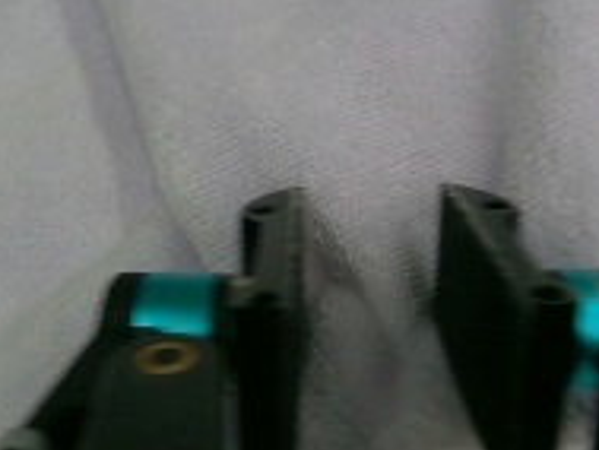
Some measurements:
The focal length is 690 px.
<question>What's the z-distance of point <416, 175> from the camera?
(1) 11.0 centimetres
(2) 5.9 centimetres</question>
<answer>(1)</answer>
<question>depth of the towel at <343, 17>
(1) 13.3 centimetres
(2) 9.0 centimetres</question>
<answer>(1)</answer>
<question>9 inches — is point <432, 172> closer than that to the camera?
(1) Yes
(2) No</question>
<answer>(1)</answer>
